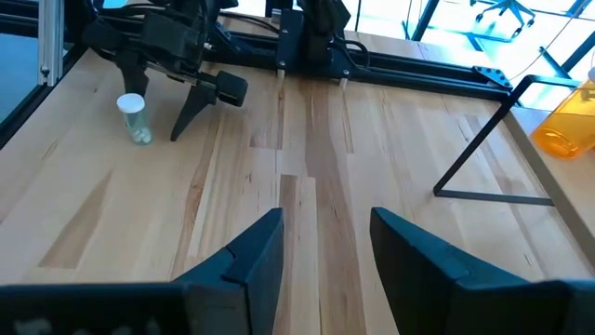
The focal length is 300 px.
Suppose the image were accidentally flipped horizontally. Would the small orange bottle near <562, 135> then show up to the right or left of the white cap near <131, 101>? left
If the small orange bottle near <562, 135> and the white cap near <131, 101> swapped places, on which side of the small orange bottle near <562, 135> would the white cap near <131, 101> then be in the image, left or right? right
